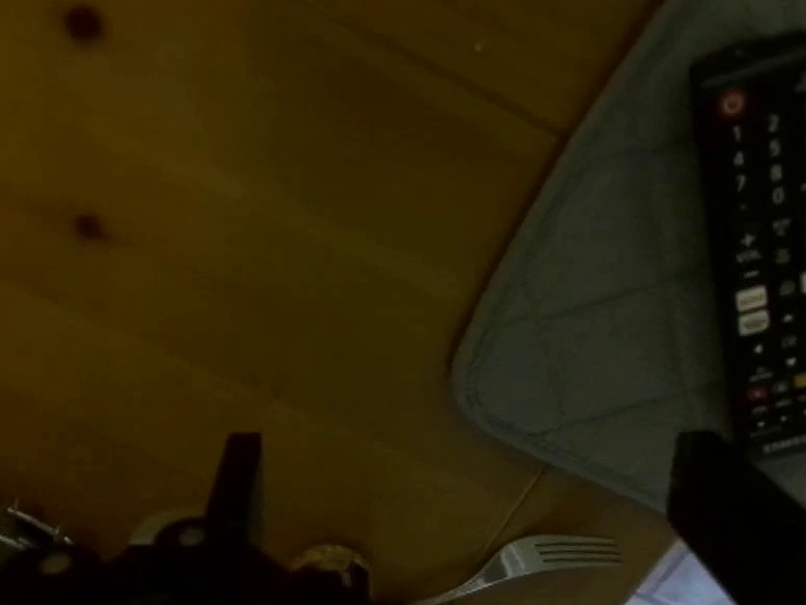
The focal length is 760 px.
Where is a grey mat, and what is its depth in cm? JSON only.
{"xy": [594, 336], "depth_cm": 31.8}
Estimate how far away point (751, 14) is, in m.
0.261
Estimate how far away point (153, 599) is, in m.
0.112
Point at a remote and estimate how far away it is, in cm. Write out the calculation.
Position in the image: (776, 243)
Edge pixels: (757, 38), (792, 452)
Apparent size = √((792 - 757)² + (452 - 38)²) = 415 px
True size ≈ 16.0 cm
Depth = focal length · true size / apparent size = 760 · 16.0 / 415 = 29.3 cm
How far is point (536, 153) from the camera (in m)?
0.292
